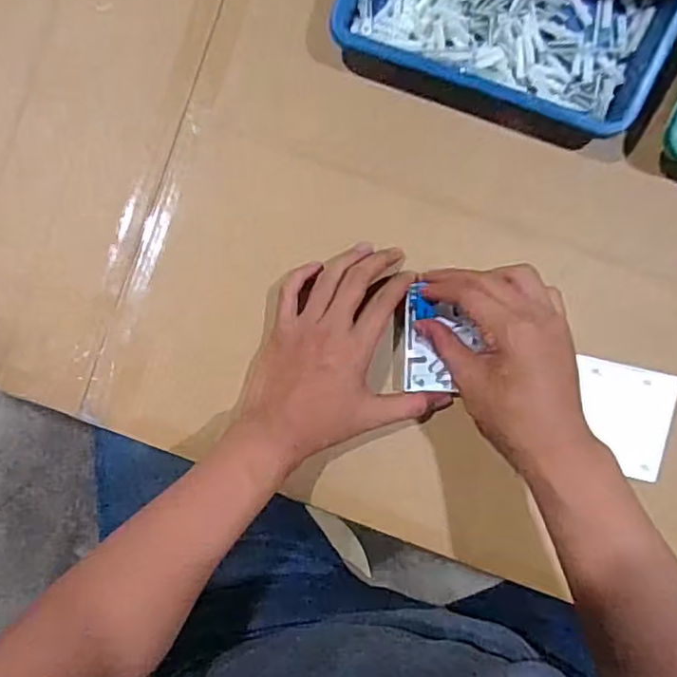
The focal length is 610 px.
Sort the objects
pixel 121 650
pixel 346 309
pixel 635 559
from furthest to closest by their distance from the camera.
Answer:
pixel 346 309 → pixel 635 559 → pixel 121 650

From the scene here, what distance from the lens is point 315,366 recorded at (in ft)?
1.493

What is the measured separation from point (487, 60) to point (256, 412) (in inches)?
12.73

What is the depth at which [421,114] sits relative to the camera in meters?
0.519

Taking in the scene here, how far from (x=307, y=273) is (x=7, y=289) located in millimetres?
262

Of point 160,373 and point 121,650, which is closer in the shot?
point 121,650

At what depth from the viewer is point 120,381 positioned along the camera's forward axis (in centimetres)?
49.7

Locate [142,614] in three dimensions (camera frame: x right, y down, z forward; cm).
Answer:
(-11.4, 16.1, 33.2)

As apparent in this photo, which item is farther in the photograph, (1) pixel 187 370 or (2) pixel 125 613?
(1) pixel 187 370

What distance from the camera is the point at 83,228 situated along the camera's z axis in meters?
0.500

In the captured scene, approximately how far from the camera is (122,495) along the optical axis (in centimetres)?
52.7

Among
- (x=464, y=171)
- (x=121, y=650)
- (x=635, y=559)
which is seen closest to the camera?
(x=121, y=650)

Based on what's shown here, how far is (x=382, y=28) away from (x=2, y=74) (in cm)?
31.9

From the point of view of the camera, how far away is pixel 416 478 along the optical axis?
516mm

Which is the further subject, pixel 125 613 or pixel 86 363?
pixel 86 363

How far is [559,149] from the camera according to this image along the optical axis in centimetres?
53.6

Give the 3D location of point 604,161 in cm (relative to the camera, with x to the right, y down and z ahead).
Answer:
(20.2, -13.6, 53.8)

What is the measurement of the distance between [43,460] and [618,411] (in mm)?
1070

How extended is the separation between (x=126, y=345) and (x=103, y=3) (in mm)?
285

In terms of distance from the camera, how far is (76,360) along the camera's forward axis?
49.5 cm

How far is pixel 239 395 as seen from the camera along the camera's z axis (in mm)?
504

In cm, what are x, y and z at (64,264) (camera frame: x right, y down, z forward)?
(-23.9, -6.3, 50.3)

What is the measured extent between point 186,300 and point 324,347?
0.448 feet
